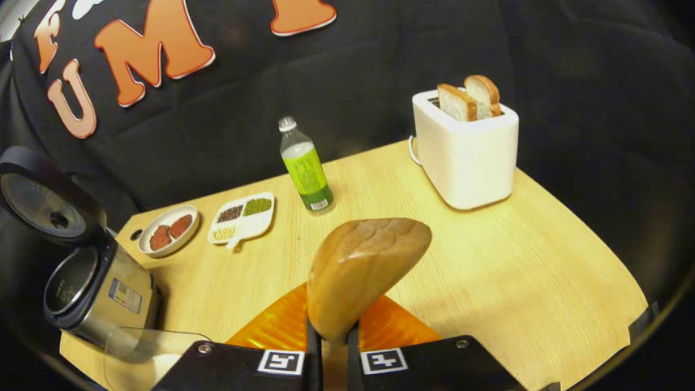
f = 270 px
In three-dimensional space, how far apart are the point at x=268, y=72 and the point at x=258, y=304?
580 millimeters
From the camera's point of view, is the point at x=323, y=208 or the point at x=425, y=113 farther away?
the point at x=323, y=208
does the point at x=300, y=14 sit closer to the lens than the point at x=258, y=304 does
no
